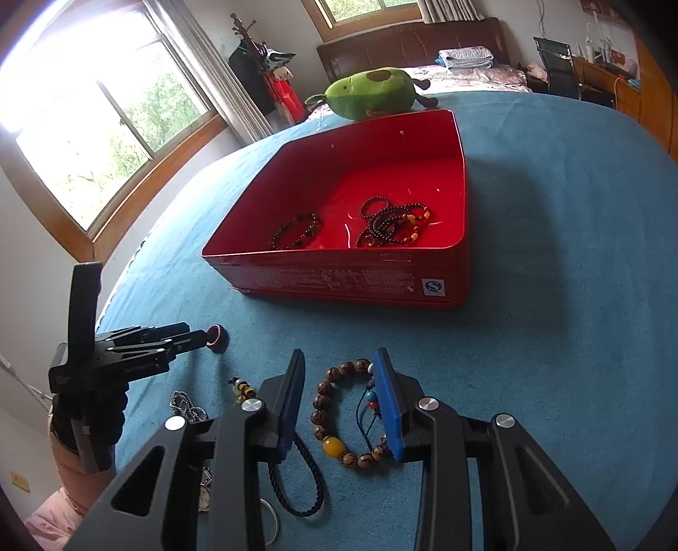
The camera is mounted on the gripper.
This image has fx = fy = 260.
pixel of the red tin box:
(351, 279)
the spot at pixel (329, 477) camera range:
14.7 cm
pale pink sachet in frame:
N
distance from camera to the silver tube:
Not visible
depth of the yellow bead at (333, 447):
15.1 cm
